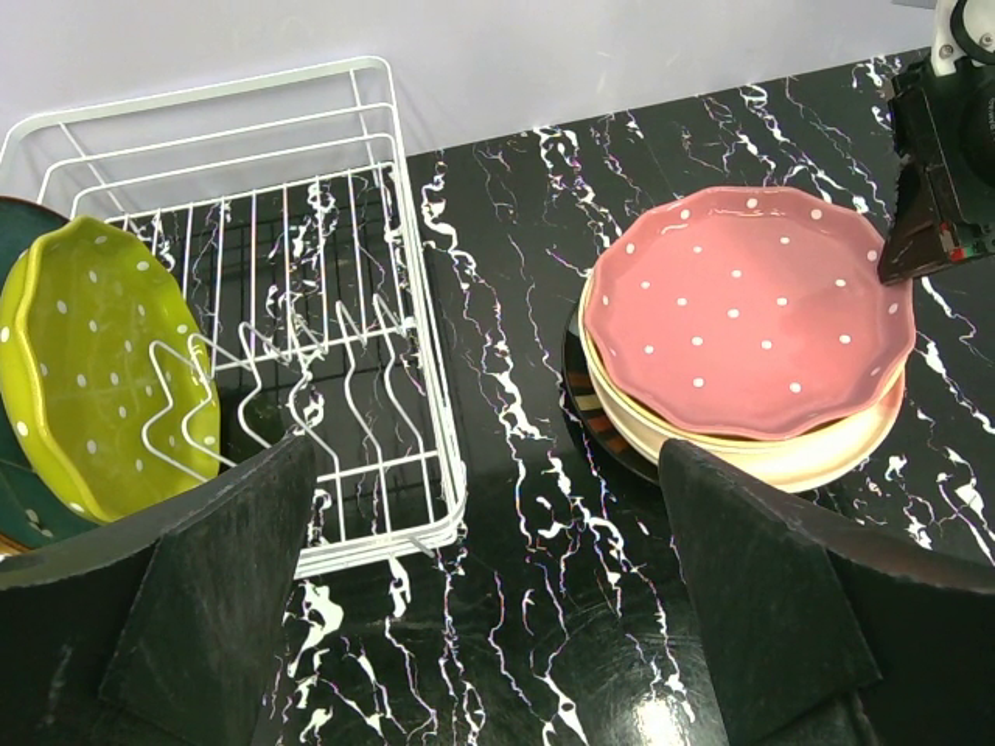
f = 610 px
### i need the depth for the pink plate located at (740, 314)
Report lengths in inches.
15.5 inches from the camera.

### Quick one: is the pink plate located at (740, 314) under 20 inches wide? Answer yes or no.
Yes.

